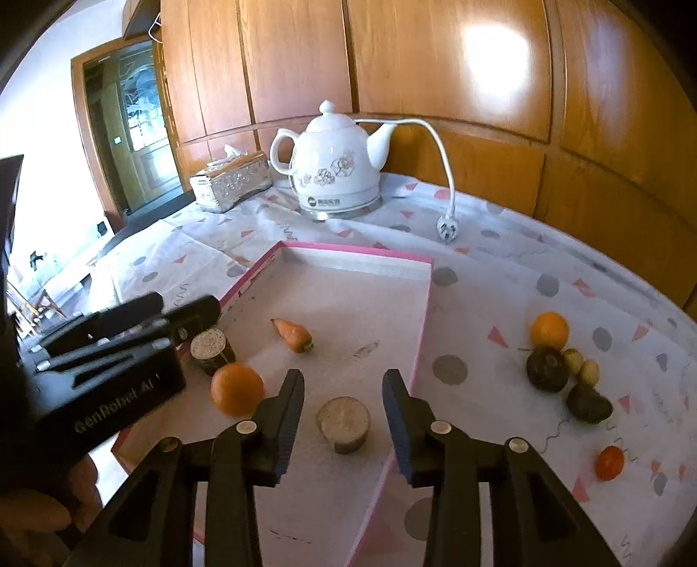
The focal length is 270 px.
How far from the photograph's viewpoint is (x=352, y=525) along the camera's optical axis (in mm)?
122

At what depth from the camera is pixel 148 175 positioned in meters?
2.807

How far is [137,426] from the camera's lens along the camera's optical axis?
0.167m

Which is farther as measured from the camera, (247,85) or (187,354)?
(247,85)

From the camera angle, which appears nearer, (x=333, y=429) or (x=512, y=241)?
(x=333, y=429)

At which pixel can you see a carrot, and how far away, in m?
(292, 334), 0.218 m

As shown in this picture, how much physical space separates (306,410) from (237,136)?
2.907 ft

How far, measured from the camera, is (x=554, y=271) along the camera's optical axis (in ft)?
0.908

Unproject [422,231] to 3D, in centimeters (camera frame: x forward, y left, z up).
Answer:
(36.6, -11.6, 10.4)

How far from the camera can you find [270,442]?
0.072 meters

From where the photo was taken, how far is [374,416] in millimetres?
177

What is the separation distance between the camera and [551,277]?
0.248 m

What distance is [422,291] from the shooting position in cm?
26.5

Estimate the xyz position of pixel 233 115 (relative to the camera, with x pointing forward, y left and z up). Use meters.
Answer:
(0.658, 0.354, 0.609)

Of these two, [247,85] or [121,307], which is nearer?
[121,307]

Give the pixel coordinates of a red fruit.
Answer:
[610,463]

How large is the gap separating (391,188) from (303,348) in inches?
14.62

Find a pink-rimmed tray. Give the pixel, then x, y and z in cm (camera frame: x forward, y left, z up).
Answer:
(357, 250), at (29.1, -1.6, 5.9)

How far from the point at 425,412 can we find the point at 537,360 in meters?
0.163

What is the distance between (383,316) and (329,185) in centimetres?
24.0
